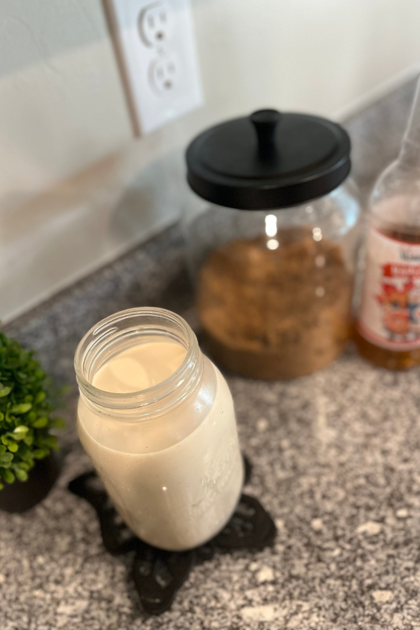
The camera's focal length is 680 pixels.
- Set the gripper width for the jar rim: how wide is it in cm? Reply in plain English.
- The breadth of the jar rim is about 8 cm.
- Is the width of the glass canister at (272, 242) above 30 cm? Reply YES or NO.
- NO.
- how wide is the glass bottle at (161, 432), more than 5 cm? Reply YES or NO.
- YES.
- What's the physical length of the black metal canister lid in cm? Reply in plain English.
- Measured end to end, the black metal canister lid is approximately 12 cm.
- Distance, the black metal canister lid at (268, 160) to the glass canister at (272, 242) in cm? Reply in plain English.
- The straight-line distance between the black metal canister lid at (268, 160) and the glass canister at (272, 242) is 11 cm.
- Please tell me how long the glass canister at (272, 242) is. Report lengths in cm. Reply in plain English.
- In the real world, the longest dimension of the glass canister at (272, 242) is about 24 cm.
